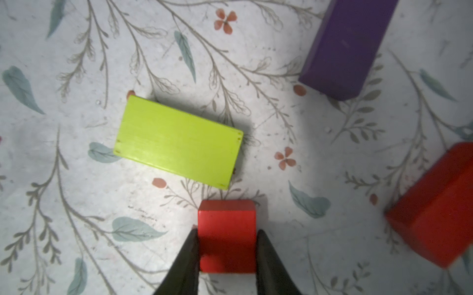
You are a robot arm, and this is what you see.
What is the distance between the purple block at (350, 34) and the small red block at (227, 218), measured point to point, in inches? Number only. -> 4
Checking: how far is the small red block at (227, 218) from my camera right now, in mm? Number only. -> 84
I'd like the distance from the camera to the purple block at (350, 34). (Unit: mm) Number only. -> 82
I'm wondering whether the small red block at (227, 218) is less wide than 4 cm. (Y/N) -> Y
